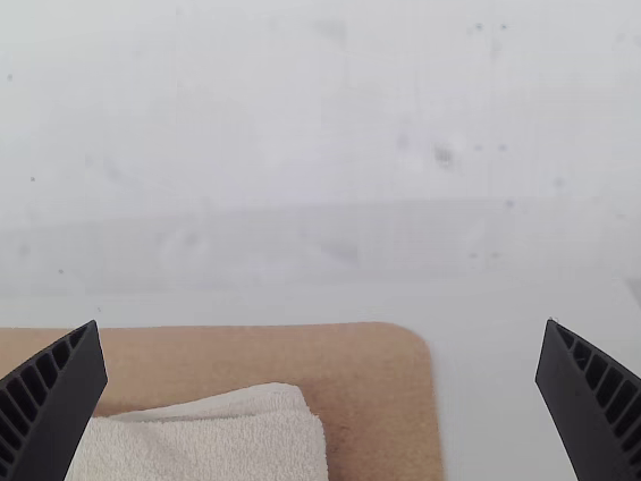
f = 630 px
### Give me the range from the camera to the spot at pixel (266, 418). Give it in centimeters.
33.4

### Looking at this photo, what's the depth of the spot at pixel (275, 230) in centimeters?
78.8

### Going by depth from the camera, is the spot at pixel (251, 155) the nearer one relative to the spot at pixel (243, 442)? Yes or no?
No.

### For this image, determine the depth of the spot at pixel (112, 245). Give it in centimeters.
81.3

### Tell me the distance from the viewpoint to the spot at pixel (59, 225). Give it in centimeters.
79.7

### Tell me the distance from the viewpoint to the spot at pixel (347, 412). Give it in centimeters.
37.6

